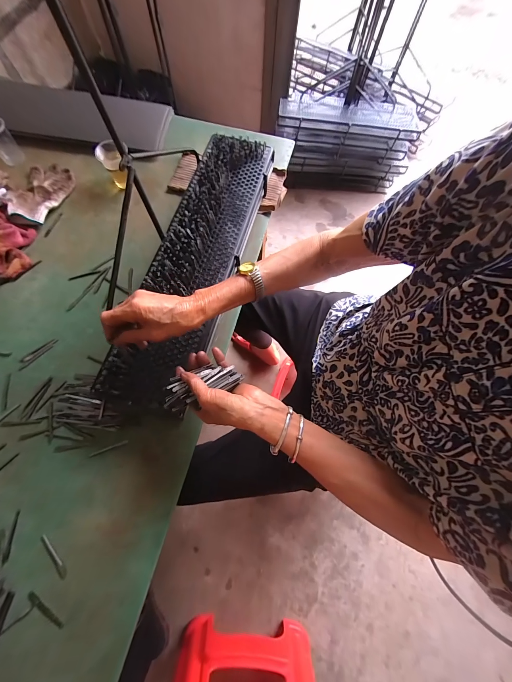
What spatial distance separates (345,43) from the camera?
1.554 m

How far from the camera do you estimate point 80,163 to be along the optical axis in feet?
2.128

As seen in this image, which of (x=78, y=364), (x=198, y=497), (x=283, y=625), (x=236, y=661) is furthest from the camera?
(x=283, y=625)

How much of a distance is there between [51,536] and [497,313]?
0.613 meters

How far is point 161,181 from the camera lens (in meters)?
0.658

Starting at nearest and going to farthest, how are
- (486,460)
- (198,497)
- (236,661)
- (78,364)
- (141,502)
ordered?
(486,460)
(141,502)
(78,364)
(198,497)
(236,661)

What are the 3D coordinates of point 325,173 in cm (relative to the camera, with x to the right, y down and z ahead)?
(37.3, -90.3, 139.5)

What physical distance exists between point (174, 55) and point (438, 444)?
5.677ft

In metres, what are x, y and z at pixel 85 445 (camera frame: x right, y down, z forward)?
(-0.287, 0.176, 0.435)

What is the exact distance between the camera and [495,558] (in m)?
0.210

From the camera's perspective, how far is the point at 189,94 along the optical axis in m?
1.314

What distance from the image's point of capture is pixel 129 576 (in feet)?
1.248

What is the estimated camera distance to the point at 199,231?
0.485m

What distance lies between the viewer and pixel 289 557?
910mm

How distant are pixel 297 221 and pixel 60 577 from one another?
151.3 centimetres

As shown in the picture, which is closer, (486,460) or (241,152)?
(486,460)

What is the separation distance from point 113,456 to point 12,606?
0.710 feet

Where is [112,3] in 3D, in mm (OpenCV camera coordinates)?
(-457, -1075, 825)

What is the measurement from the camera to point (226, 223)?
0.519 metres

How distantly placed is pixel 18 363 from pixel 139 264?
11.41 inches

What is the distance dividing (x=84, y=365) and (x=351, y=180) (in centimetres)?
156.4

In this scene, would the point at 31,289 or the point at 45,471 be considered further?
the point at 31,289

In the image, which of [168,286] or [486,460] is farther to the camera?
[168,286]
